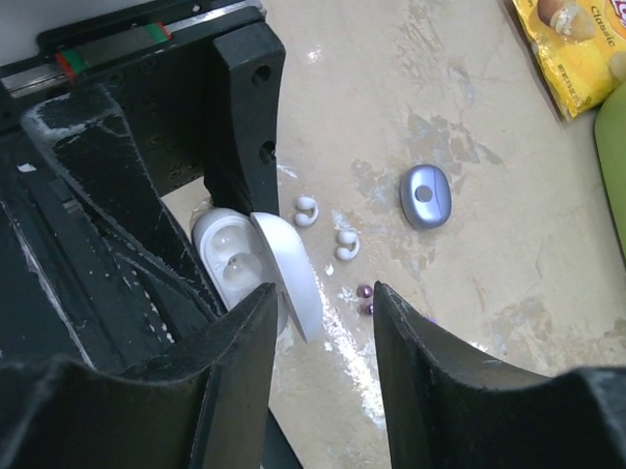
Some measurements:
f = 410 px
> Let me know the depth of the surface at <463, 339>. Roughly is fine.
398 mm
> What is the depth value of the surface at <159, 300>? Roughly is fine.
345 mm
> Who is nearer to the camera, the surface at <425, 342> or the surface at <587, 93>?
the surface at <425, 342>
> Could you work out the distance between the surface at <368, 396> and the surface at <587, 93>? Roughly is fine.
407 mm
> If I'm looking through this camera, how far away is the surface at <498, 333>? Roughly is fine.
406 mm
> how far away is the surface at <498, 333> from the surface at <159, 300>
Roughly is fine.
327 mm
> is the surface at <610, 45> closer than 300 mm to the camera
no
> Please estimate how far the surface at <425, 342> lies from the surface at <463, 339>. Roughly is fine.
345 mm
